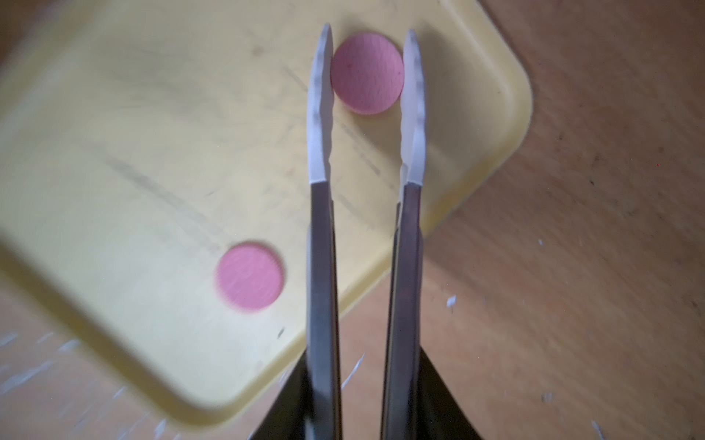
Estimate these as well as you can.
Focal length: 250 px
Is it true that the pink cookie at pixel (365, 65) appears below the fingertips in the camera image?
no
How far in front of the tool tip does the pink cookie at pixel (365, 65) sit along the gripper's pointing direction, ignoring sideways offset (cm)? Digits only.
10.4
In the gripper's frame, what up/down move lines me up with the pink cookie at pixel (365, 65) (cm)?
up by 9.8
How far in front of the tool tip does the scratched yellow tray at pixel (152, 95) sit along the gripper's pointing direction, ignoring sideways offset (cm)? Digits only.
9.9
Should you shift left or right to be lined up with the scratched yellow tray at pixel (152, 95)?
left
